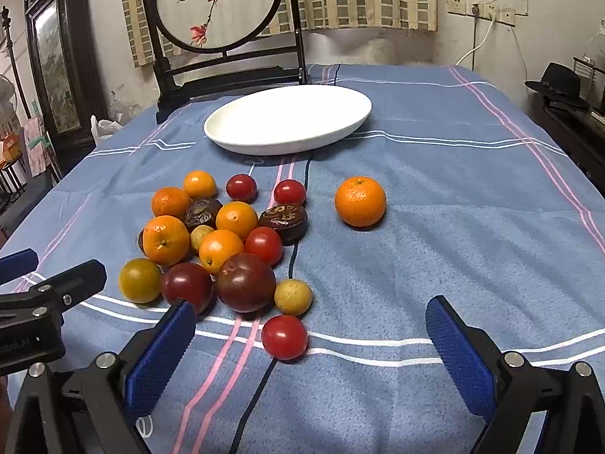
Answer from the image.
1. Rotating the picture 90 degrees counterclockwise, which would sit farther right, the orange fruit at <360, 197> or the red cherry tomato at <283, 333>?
the red cherry tomato
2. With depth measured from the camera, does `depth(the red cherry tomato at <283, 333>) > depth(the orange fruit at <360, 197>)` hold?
no
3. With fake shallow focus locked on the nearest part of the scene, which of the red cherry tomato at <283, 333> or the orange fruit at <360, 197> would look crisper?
the red cherry tomato
